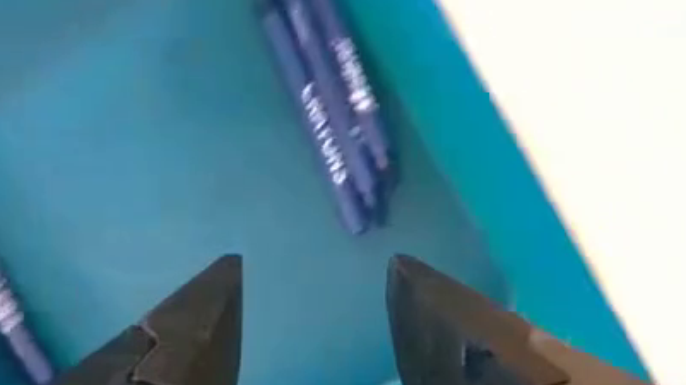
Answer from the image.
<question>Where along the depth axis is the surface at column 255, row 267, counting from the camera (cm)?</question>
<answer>Roughly 19.2 centimetres.</answer>
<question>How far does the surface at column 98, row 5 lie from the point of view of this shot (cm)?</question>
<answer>Roughly 16.8 centimetres.</answer>
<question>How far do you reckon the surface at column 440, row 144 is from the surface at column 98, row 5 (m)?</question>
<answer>Roughly 0.118 metres.</answer>
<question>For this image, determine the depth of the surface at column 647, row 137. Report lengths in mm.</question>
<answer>Roughly 189 millimetres.</answer>
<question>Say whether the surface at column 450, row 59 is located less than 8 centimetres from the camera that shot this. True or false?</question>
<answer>False.</answer>
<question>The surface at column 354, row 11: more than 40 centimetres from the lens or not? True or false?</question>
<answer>False.</answer>
